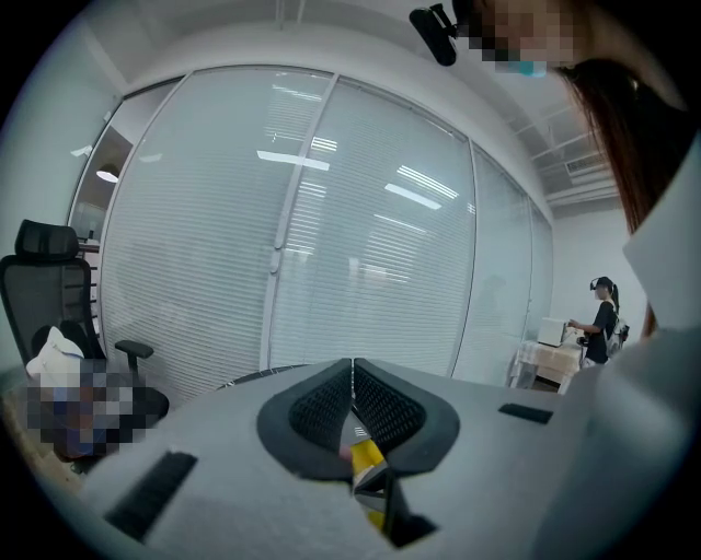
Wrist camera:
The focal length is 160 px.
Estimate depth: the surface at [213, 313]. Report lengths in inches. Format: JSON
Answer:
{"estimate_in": 21.8}
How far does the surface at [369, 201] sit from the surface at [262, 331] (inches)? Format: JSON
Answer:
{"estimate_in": 28.6}
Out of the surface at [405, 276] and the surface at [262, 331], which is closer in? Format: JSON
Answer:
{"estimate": "surface at [262, 331]"}
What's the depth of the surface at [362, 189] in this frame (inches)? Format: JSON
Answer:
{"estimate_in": 27.5}
